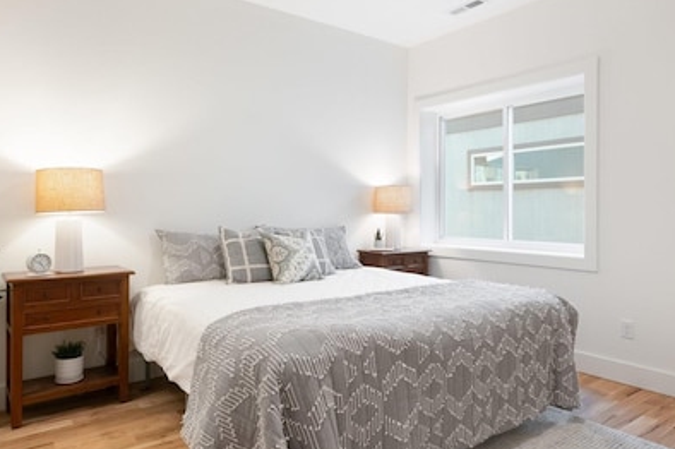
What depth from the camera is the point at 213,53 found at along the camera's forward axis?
11.6ft

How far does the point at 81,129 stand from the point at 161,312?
1327mm

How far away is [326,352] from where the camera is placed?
69.5 inches

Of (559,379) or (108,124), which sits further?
(108,124)

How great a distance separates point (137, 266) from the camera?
3.24 metres

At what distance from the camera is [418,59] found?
15.3 feet

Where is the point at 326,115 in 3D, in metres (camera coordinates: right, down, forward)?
(-0.10, -0.95, 4.19)

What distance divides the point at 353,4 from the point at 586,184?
86.8 inches

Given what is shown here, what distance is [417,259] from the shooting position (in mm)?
4368

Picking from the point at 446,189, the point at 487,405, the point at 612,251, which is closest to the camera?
the point at 487,405

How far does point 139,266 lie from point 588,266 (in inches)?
122

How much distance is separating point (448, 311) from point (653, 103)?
82.5 inches

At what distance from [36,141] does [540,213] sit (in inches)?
144

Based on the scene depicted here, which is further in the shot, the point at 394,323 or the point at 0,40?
the point at 0,40

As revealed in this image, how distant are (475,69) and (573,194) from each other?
4.38 ft

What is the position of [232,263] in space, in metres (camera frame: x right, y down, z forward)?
(-0.68, 0.25, 3.13)

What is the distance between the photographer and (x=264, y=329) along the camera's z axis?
185 centimetres

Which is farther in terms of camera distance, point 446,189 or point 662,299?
point 446,189

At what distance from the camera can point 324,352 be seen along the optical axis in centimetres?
176

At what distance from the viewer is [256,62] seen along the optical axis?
12.3ft

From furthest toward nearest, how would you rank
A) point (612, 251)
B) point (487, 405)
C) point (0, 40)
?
point (612, 251)
point (0, 40)
point (487, 405)

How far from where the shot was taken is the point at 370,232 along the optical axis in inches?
180

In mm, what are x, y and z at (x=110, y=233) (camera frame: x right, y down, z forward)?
(-1473, 58, 3142)
